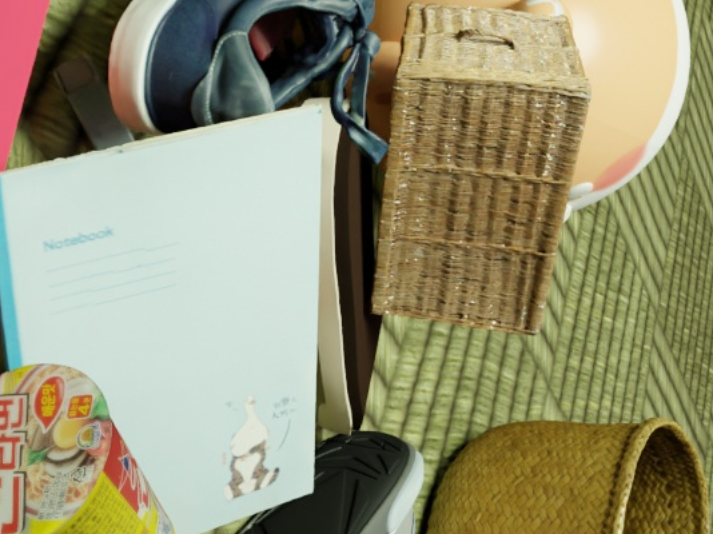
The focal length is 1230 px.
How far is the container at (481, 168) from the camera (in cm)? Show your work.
Edge pixels: (502, 9), (462, 326)
Actual size ≈ 20.9 cm
Size in the image = √((502 - 462)² + (326 - 9)²) = 320 px
Distance = focal length × actual size / size in the image = 1230 × 20.9 / 320 = 80.3 cm
